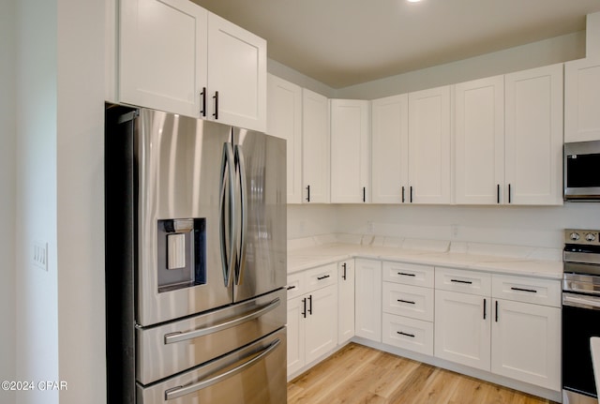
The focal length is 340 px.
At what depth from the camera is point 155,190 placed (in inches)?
55.7

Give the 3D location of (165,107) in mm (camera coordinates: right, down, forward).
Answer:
(-647, -455, 1652)

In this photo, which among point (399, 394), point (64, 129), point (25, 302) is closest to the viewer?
point (64, 129)

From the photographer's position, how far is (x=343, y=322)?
3.01m

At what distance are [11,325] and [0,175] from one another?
79 centimetres

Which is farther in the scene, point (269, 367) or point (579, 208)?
point (579, 208)

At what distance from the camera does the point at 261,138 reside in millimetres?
1880

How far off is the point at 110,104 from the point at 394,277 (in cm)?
245

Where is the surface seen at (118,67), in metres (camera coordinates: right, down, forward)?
(-0.78, -0.58, 1.48)

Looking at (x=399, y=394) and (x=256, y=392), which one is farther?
(x=399, y=394)

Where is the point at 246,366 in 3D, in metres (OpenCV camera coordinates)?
(-0.28, 0.85, 1.77)

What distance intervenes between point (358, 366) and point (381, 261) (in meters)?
0.89

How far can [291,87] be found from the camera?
2869 millimetres

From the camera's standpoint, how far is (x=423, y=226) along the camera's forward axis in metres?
3.41

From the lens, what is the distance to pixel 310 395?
96.0 inches

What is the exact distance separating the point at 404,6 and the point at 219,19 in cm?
123

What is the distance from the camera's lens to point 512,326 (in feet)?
7.99

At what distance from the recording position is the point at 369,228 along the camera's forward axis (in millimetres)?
3754

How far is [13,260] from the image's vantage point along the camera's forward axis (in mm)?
1812

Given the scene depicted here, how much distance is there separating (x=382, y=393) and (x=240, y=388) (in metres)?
1.21

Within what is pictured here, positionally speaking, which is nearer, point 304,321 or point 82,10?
point 82,10

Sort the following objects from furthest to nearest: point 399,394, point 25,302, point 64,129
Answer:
point 399,394 → point 25,302 → point 64,129

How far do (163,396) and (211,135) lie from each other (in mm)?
1152
